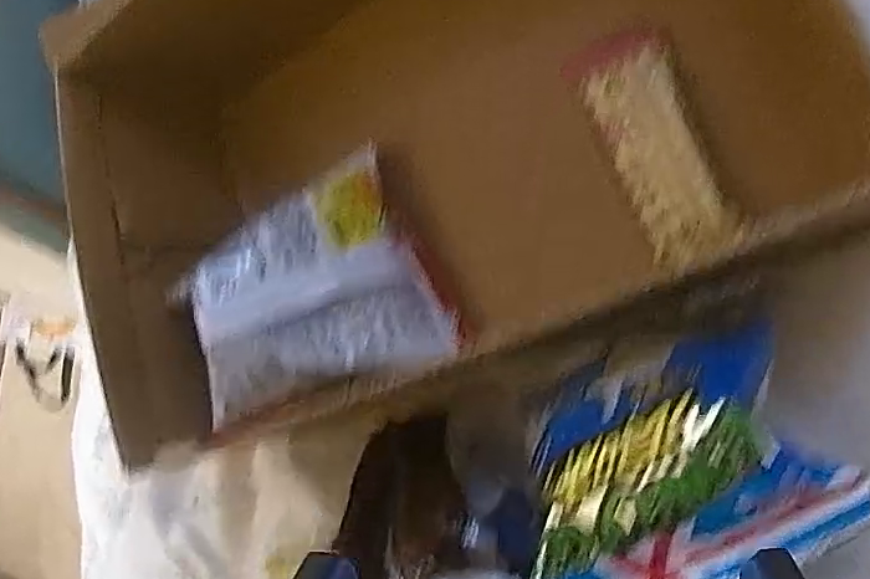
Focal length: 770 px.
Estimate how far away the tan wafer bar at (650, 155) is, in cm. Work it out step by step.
Real span ≈ 3.2 cm
Edge pixels: (615, 171), (697, 136)
Span in the image = √((697 - 615)² + (171 - 136)²) = 89 px
Depth = focal length · real span / span in the image = 770 · 3.2 / 89 = 27.7 cm
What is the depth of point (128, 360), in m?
0.271
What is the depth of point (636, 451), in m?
0.188
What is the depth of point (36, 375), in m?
1.297
